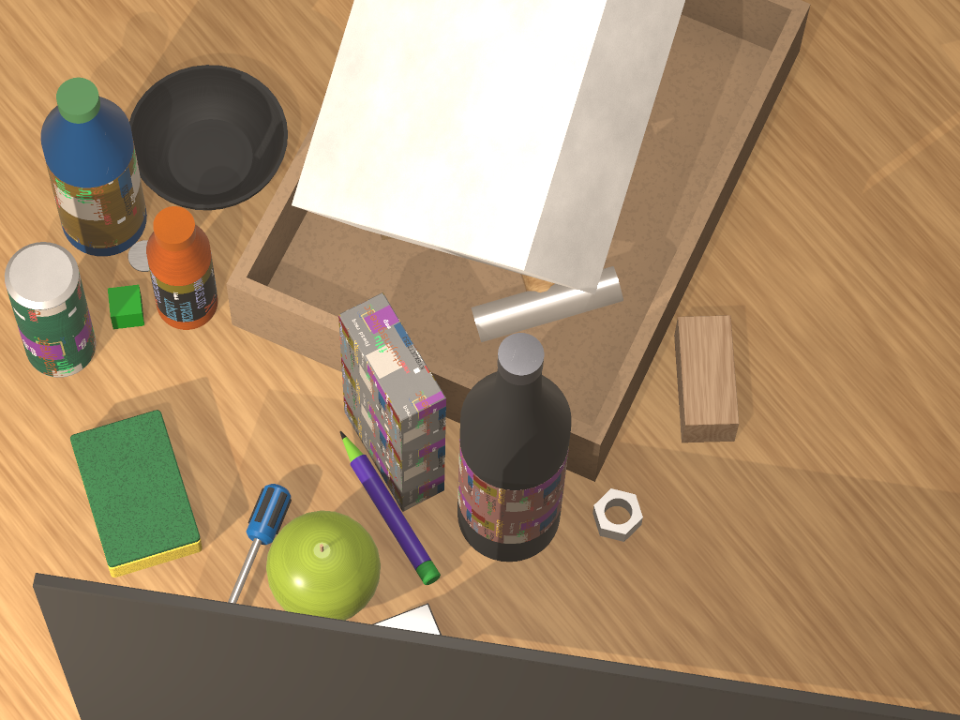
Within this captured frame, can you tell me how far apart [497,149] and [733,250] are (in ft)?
0.963

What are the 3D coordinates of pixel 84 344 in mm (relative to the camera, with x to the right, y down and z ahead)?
(-292, -11, 2276)

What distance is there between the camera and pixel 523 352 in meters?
1.994

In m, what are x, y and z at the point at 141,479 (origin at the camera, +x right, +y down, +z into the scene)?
(-0.247, 0.087, 2.245)

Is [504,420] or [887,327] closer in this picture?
[504,420]

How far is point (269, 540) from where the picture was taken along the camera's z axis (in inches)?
88.35

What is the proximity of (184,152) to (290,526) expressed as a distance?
34.5 centimetres

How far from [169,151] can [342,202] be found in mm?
213

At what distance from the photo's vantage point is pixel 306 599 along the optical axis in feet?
7.147

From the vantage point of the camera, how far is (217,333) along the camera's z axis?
2.323 metres

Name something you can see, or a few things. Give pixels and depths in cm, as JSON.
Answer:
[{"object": "bottle", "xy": [93, 171], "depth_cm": 221.7}, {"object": "bowl", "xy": [208, 137], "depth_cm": 238.3}]

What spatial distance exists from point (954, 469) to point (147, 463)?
1.962 feet

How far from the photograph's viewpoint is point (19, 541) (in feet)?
7.401

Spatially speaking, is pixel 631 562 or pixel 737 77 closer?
pixel 631 562

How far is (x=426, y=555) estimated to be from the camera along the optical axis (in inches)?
88.35

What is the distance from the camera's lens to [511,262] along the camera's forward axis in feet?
6.913

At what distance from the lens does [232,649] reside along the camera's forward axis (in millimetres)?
1763

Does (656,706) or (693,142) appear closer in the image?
(656,706)
